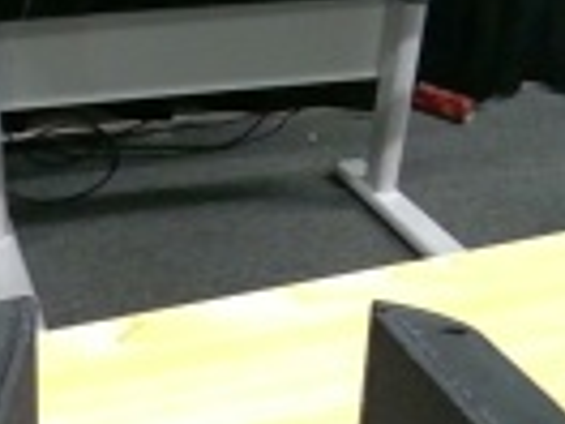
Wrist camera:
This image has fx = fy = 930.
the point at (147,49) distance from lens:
157 cm
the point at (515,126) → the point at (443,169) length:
32 cm
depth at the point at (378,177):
181 cm
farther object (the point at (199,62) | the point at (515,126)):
The point at (515,126)
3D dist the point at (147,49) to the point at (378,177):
51 cm
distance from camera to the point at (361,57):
175 cm
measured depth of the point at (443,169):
202 cm
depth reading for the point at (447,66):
232 cm
